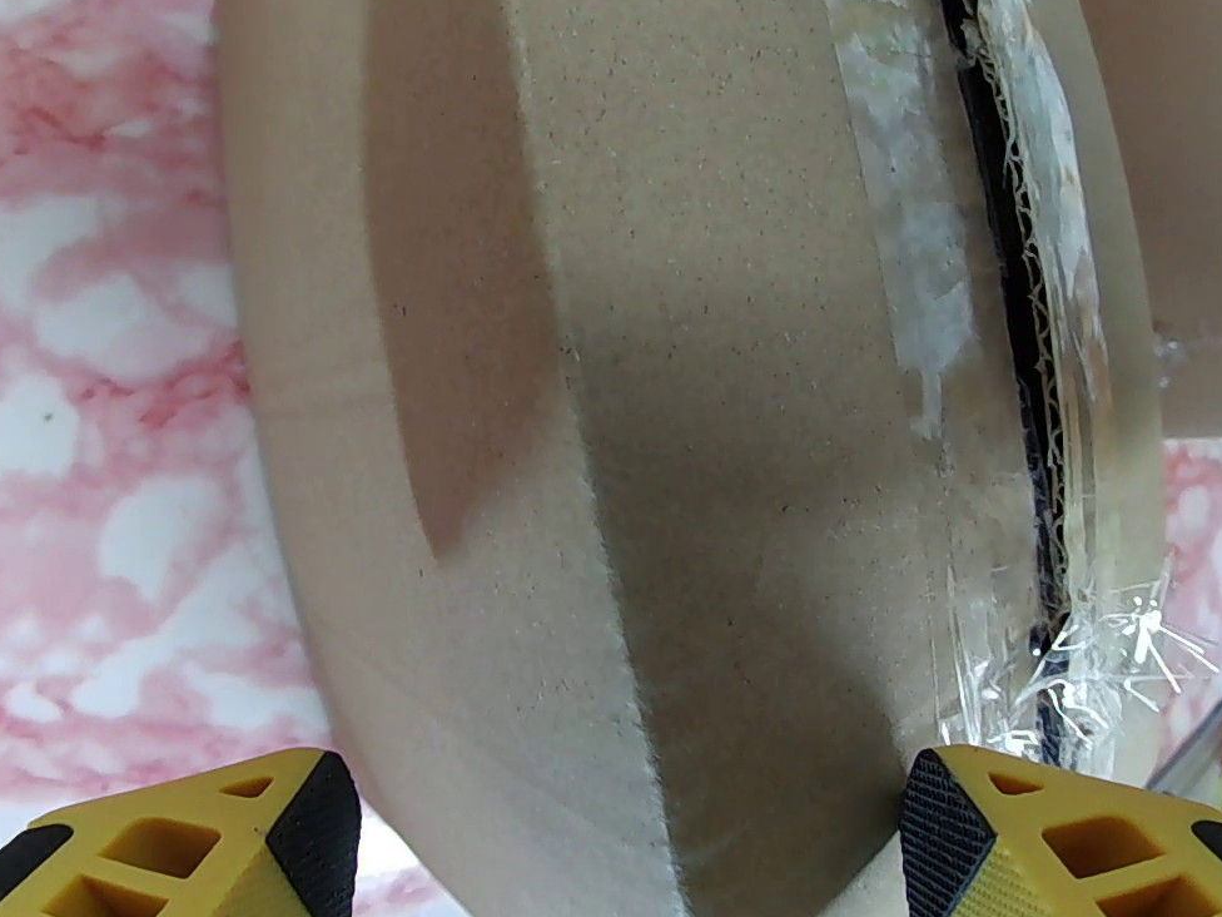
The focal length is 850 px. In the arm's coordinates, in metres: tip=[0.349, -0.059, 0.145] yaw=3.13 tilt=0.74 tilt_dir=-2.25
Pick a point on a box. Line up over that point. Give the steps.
Box: at (637, 311)
Where the gripper would land: (582, 770)
Offset right in the picture ≈ -0.006 m (measured in the arm's xy plane; from this camera angle, the point appears right of the landing spot)
Offset up in the picture ≈ 0.050 m
Picture right, in the arm's axes = (cos(yaw), sin(yaw)) = (cos(3.13), sin(3.13)) = (-1.000, 0.012)
Picture up, in the arm's axes = (-sin(yaw), cos(yaw)) = (-0.012, -1.000)
Move = offset right × picture right + offset up × picture up = -0.006 × (-1.000, 0.012) + 0.050 × (-0.012, -1.000) = (0.005, -0.050) m
Goal = tip + move = (0.349, -0.059) + (0.005, -0.050) = (0.354, -0.109) m
Length of the move = √(0.005² + (-0.050)²) = 0.050 m
Lined up already (within 0.02 m)? 0.050 ≥ 0.02, so no
